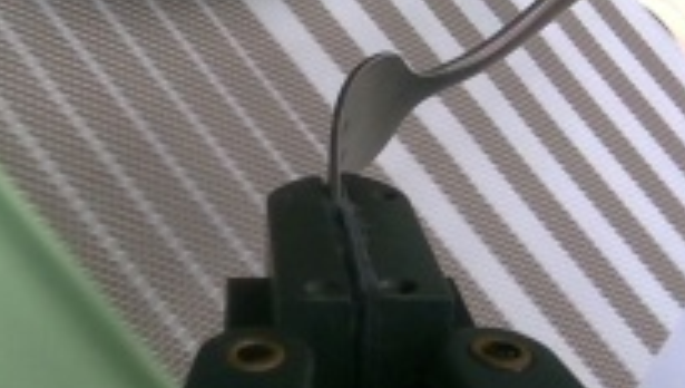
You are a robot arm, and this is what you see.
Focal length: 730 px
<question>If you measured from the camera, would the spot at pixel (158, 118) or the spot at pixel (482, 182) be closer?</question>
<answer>spot at pixel (158, 118)</answer>
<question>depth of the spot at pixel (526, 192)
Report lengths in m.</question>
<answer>0.225</answer>
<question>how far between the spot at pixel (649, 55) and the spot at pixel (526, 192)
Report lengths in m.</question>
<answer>0.095</answer>
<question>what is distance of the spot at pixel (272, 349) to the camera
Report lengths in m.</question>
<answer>0.076</answer>
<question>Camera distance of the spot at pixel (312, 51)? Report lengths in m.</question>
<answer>0.206</answer>
